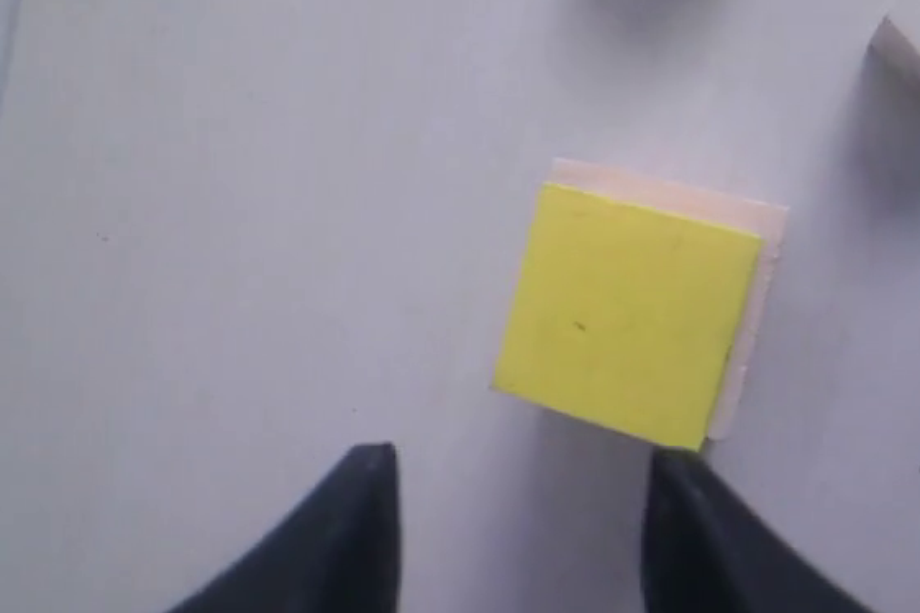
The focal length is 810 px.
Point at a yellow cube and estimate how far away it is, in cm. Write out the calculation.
Location: (630, 312)
Endpoints: (517, 289), (732, 344)
Apparent span = √((732 − 517)² + (344 − 289)²) = 222 px
Physical span ≈ 5.7 cm
Depth = focal length × physical span ÷ apparent span = 810 × 5.7 ÷ 222 = 20.8 cm
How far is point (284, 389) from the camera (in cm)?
39.1
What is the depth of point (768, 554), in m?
0.087
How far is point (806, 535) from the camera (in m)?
0.333
